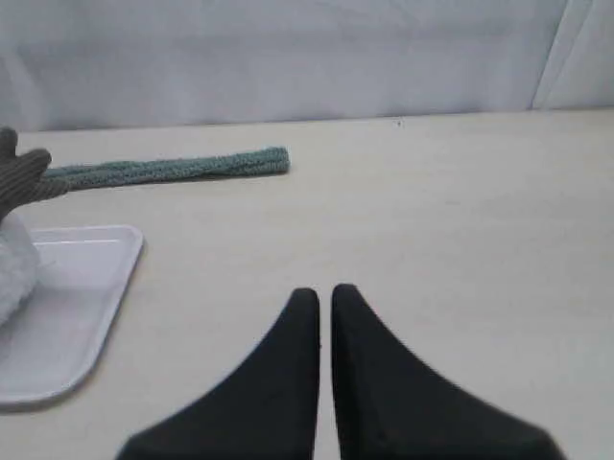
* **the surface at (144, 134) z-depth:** 677 mm
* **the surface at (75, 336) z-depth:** 361 mm
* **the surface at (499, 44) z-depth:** 659 mm
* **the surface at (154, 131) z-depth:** 686 mm
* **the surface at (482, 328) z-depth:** 360 mm
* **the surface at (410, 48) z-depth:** 657 mm
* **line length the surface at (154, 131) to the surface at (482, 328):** 521 mm
